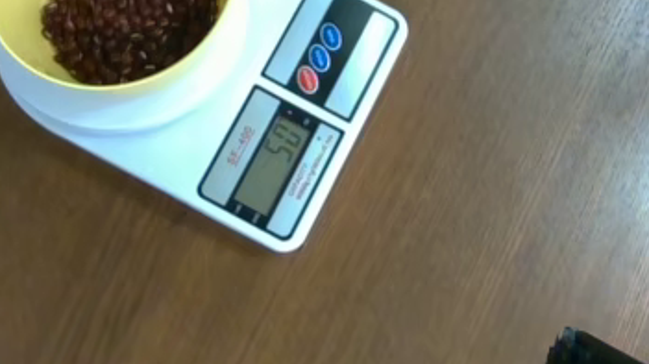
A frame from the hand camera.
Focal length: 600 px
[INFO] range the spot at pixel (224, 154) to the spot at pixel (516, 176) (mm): 164
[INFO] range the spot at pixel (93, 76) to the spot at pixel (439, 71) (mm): 195
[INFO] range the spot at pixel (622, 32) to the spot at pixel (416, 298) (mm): 203
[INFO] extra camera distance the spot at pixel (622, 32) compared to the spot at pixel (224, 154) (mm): 51
